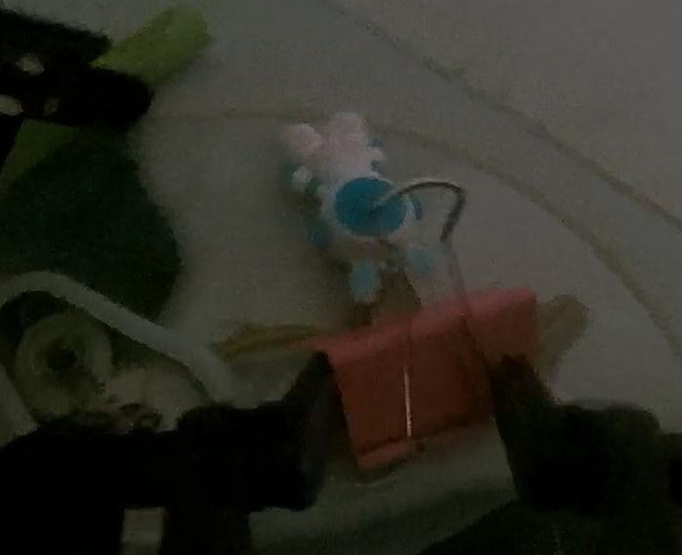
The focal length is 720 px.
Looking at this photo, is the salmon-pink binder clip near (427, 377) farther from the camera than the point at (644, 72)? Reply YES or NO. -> NO
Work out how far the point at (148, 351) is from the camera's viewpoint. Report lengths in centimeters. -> 17.5cm
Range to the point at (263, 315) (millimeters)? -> 193mm
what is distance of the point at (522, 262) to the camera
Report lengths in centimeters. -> 19.9cm
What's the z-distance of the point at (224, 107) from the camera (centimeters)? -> 22.0cm
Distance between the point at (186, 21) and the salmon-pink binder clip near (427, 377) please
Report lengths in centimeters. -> 13.0cm
